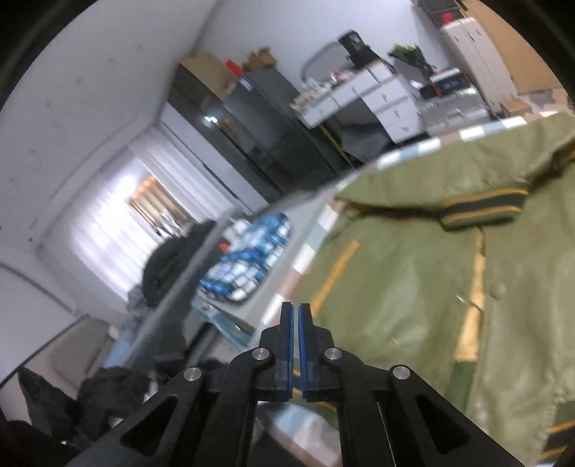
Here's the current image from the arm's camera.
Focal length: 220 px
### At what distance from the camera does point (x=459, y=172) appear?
9.5 inches

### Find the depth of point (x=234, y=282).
16.0 inches

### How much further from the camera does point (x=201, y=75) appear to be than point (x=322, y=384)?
67.0 inches

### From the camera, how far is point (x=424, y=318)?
6.8 inches

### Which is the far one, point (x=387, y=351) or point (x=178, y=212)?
point (x=178, y=212)

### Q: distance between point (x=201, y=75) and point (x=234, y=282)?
101.4 inches

